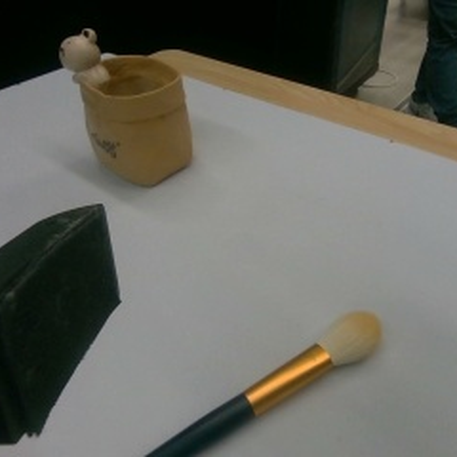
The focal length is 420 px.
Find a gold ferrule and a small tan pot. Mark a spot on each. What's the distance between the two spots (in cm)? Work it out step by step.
Gold ferrule: pixel (309, 366), depth ~ 20.5 cm
Small tan pot: pixel (136, 109), depth ~ 28.6 cm
Gap in the image plane ~ 19.1 cm
Depth gap = 28.6 - 20.5 = 8.1 cm
Total distance = sqrt(gap in the image plane**2 + depth gap**2) = sqrt(19.1**2 + 8.1**2) = 20.7 cm
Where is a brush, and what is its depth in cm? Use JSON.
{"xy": [345, 345], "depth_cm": 21.2}
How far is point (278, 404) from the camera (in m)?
0.202
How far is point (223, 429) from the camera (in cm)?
18.6
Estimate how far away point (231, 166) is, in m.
0.353
